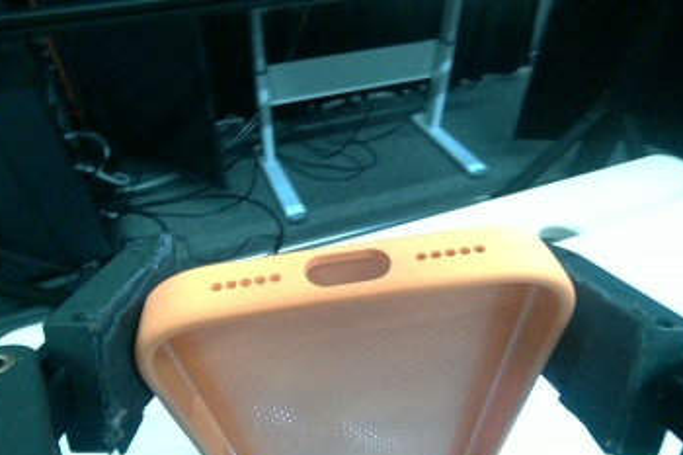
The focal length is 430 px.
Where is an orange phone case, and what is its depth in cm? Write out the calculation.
Pixel: (352, 342)
Opposite edges: (135, 347), (553, 347)
Apparent span = 553 - 135 = 418 px
Actual span ≈ 7.4 cm
Depth = focal length * actual span / apparent span = 430 * 7.4 / 418 = 7.6 cm
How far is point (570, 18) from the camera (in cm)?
126.4
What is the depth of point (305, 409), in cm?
9.6
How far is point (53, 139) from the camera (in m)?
1.007
